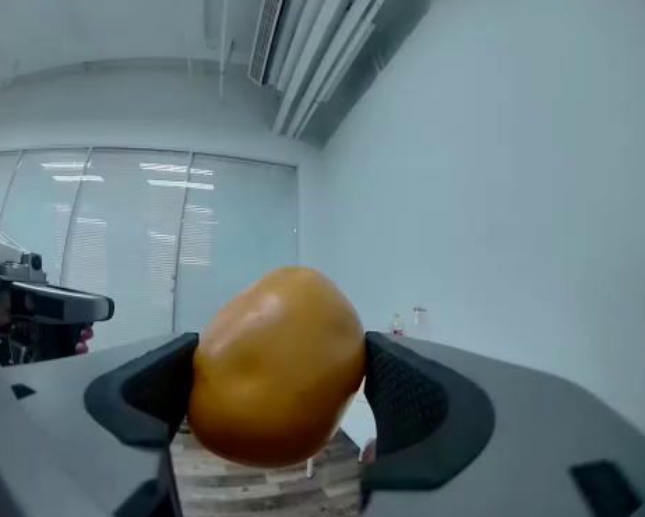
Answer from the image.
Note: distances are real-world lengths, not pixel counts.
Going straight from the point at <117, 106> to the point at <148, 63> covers 0.8m.
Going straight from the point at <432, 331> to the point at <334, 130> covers 2.0m.
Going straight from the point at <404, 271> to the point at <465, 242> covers 0.4m.
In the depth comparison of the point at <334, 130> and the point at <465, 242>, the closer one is the point at <465, 242>.
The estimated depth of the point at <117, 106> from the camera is 1.4m.
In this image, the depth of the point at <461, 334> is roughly 0.9m.
